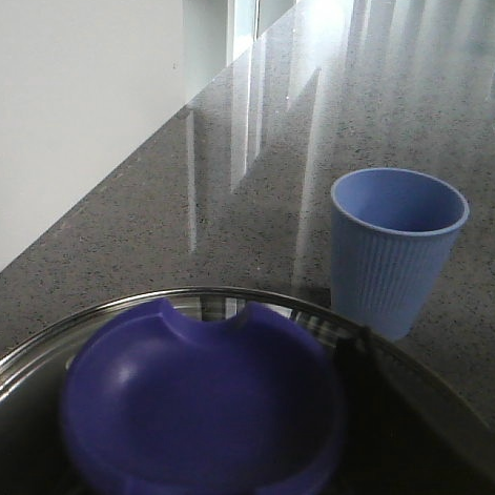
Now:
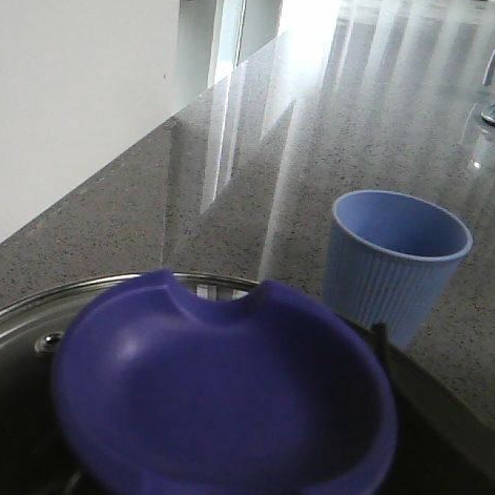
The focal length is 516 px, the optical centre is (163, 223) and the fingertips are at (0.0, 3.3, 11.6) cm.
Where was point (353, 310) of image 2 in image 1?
[359, 287]
